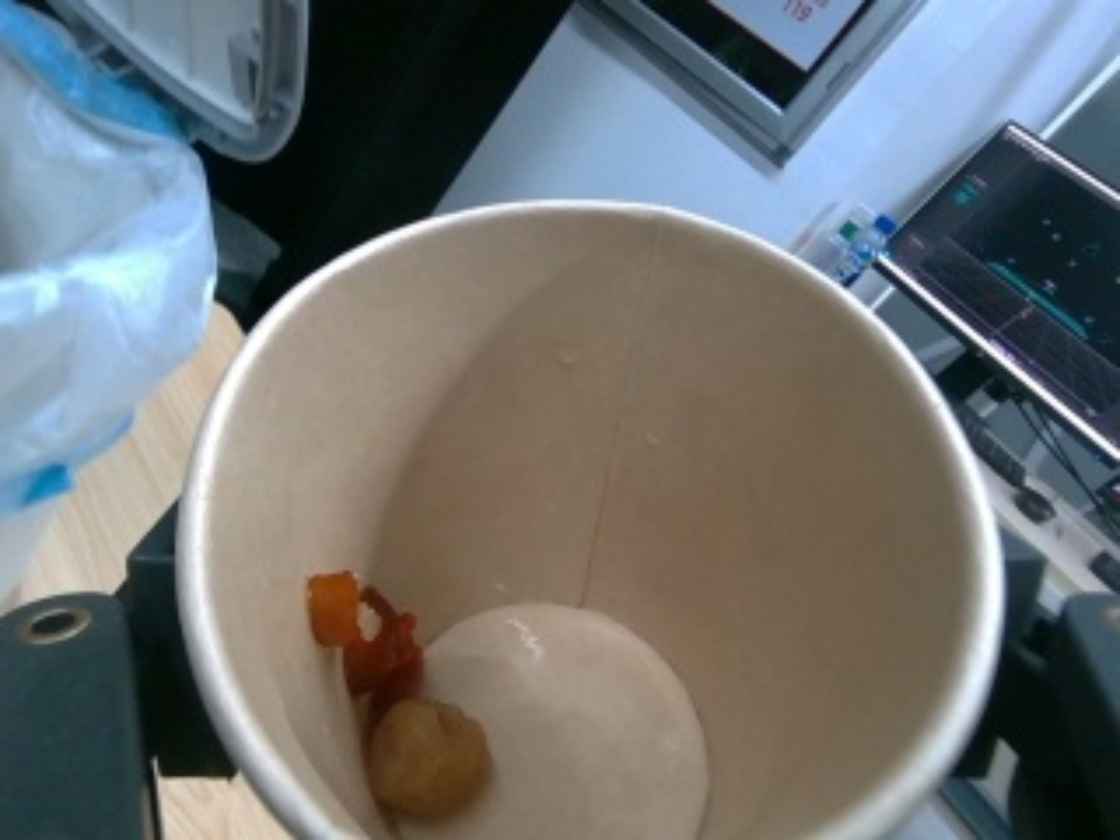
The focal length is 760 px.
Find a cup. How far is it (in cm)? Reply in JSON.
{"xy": [719, 435], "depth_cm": 11.0}
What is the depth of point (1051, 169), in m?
1.438
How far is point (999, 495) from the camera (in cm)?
122.1
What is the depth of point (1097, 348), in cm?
139.3
